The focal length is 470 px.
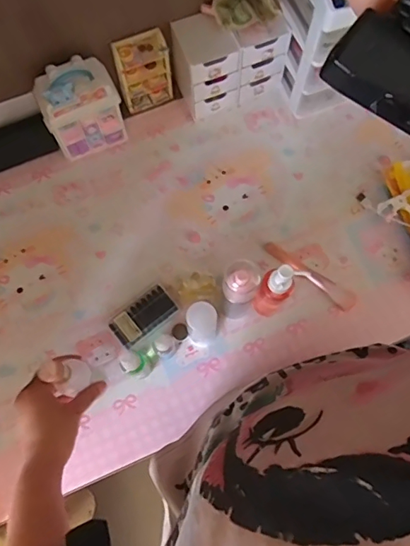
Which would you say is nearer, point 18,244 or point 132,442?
point 132,442

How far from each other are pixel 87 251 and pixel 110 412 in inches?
9.42

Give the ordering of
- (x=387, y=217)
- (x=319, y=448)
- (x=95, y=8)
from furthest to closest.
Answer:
(x=387, y=217) > (x=95, y=8) > (x=319, y=448)

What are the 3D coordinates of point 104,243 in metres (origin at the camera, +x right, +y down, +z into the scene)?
(-0.154, -0.046, 0.714)

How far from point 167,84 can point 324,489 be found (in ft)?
2.305

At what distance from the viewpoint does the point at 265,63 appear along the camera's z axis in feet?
2.413

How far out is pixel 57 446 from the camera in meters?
0.503

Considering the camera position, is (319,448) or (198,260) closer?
(319,448)

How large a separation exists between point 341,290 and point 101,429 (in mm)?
392

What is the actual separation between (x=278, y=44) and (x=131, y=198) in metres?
0.325

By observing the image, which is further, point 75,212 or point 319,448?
point 75,212

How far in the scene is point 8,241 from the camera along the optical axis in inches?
28.12

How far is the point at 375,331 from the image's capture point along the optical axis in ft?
2.197

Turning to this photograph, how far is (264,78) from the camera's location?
0.756m

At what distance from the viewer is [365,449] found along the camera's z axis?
21.7cm

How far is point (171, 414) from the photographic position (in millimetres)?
646

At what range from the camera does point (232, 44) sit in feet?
2.214

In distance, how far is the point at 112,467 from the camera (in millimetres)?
623

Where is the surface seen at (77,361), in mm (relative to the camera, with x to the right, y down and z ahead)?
(-159, 111, 582)

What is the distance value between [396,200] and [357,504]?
0.584 metres

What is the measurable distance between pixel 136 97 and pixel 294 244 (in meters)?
0.351

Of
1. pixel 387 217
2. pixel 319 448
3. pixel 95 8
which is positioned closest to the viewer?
pixel 319 448

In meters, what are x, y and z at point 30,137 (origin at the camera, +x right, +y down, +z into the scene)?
(-0.279, -0.217, 0.742)
